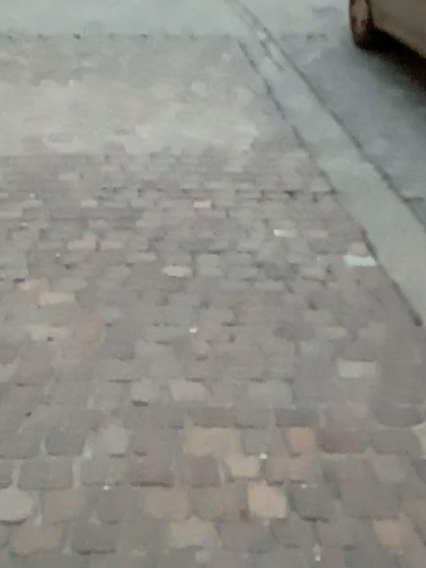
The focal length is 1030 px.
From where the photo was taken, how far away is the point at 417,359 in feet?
9.29

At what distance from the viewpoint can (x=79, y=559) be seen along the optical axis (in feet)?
6.49

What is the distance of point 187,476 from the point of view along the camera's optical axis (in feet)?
7.38

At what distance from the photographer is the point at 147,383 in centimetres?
261

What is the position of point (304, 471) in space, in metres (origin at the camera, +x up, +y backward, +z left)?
(-0.41, -2.30, -0.20)

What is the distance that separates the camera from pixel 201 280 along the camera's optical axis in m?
3.20

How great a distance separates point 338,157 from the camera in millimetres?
4403

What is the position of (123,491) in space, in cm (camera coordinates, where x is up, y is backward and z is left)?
(-43, -219, 19)

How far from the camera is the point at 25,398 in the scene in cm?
252

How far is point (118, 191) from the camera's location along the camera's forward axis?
154 inches

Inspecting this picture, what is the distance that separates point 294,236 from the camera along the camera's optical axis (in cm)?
356
